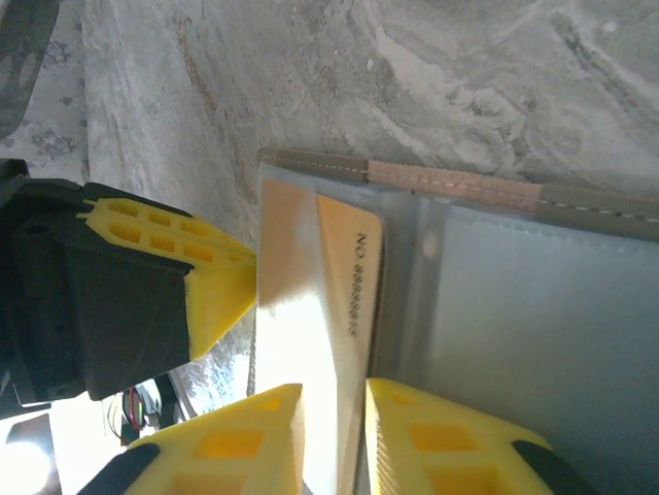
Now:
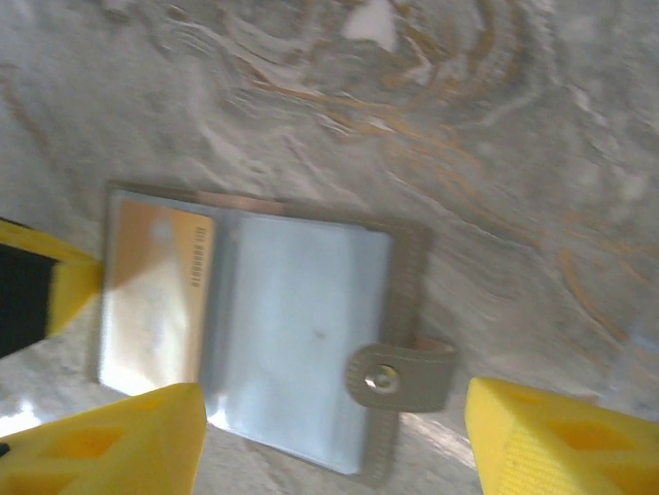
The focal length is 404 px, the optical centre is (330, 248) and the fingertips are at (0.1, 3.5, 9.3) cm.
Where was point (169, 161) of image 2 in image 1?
[332, 111]
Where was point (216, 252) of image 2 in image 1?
[382, 280]
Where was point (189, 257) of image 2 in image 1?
[345, 285]
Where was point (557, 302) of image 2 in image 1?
out of view
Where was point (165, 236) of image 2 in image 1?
[312, 243]
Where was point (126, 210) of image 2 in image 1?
[267, 195]
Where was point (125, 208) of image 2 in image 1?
[266, 192]
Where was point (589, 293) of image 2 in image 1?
out of view
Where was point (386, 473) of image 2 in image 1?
out of view
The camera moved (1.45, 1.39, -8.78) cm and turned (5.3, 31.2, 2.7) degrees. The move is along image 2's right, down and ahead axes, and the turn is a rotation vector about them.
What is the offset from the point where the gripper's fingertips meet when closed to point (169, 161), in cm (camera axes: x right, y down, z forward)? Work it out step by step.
In image 1: (332, 111)
Lens distortion: small
Corrected for the turn = (332, 111) rotated by (-5.3, -31.2, -2.7) degrees = (85, 139)
Disparity in x = 85 - 169 = -84 px
Pixels from centre = 85 - 330 = -245 px
Depth = (focal length * move right - pixels from centre * move ahead) / disparity = (404 * 1.45 - (-245) * (-8.78)) / (-84) = (585.8 - 2151.1) / (-84) = -1565.3 / (-84) = 18.6 cm
Right of the camera = (x - centre x) * depth / focal length = (169 - 330) * 18.6 / 404 = -7.4 cm
Down from the camera = (y - centre y) * depth / focal length = (161 - 248) * 18.6 / 404 = -4.0 cm
From the fingertips = (right, down, depth) - fingertips = (-7.4, -4.0, 18.6) - (0.1, 3.5, 9.3) = (-7.5, -7.5, 9.3) cm
Between the fingers? no
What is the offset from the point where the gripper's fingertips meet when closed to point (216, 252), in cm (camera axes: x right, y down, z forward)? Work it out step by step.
In image 1: (382, 280)
Lens distortion: small
Corrected for the turn = (382, 280) rotated by (-5.3, -31.2, -2.7) degrees = (153, 326)
Disparity in y = 326 - 252 = 74 px
Pixels from centre = 326 - 248 = 78 px
Depth = (focal length * move down - pixels from centre * move ahead) / disparity = (404 * 1.39 - 78 * (-8.78)) / 74 = (561.56 - (-684.84)) / 74 = 1246.4 / 74 = 16.8 cm
Right of the camera = (x - centre x) * depth / focal length = (216 - 330) * 16.8 / 404 = -4.7 cm
Down from the camera = (y - centre y) * depth / focal length = (252 - 248) * 16.8 / 404 = 0.2 cm
From the fingertips = (right, down, depth) - fingertips = (-4.7, 0.2, 16.8) - (0.1, 3.5, 9.3) = (-4.8, -3.3, 7.5) cm
Between the fingers? no
